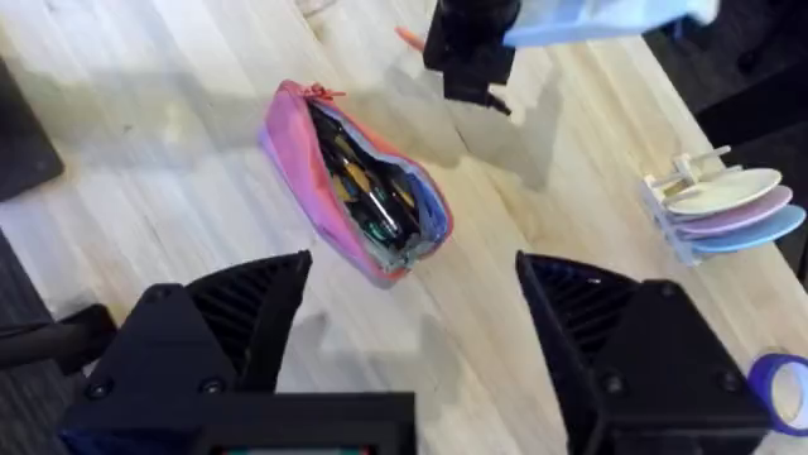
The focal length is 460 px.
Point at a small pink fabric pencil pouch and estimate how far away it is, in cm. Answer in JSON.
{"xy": [371, 201], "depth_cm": 48.0}
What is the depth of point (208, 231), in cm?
46.7
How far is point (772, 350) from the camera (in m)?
0.594
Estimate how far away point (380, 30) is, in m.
0.549
